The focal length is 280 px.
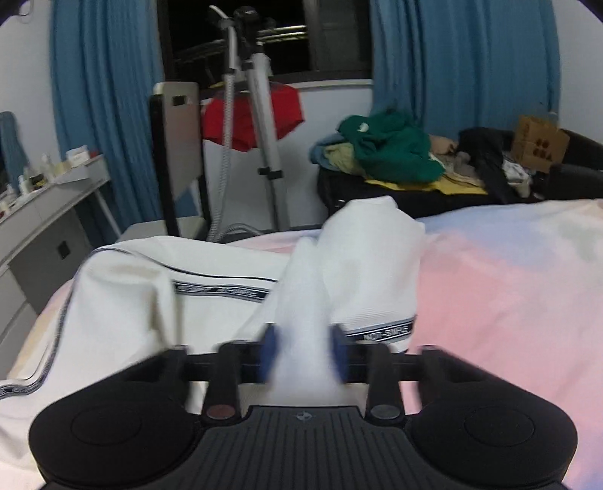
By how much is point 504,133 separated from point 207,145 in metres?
1.774

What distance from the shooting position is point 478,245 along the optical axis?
0.340 meters

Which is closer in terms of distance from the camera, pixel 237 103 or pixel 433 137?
pixel 237 103

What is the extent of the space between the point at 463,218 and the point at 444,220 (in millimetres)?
37

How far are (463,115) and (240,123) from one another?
1.260m

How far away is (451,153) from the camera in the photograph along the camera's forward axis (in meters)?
1.179

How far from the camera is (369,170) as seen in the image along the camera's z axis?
1.049m

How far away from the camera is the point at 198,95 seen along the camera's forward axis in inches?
35.35

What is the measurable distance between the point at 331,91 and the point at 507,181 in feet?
3.218

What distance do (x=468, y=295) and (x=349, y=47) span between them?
5.276 ft

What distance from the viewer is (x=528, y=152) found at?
3.781 feet

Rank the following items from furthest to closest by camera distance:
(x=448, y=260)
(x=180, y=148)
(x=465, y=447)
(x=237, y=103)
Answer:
(x=237, y=103)
(x=180, y=148)
(x=448, y=260)
(x=465, y=447)

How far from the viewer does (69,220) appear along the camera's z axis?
140.9 cm

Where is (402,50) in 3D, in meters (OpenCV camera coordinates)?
(0.514, -1.092, 1.088)

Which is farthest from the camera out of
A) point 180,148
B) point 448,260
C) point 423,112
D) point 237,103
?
point 423,112

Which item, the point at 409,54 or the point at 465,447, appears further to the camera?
the point at 409,54

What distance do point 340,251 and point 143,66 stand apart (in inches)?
65.31

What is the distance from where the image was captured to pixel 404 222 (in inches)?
10.87

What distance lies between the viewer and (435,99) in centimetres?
125.4

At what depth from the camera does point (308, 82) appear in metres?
1.292

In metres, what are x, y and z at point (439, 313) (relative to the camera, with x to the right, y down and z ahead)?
(0.148, 0.054, 0.279)

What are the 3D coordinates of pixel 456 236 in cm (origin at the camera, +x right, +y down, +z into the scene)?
(21.7, -3.8, 35.7)

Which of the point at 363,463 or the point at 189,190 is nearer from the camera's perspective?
the point at 363,463
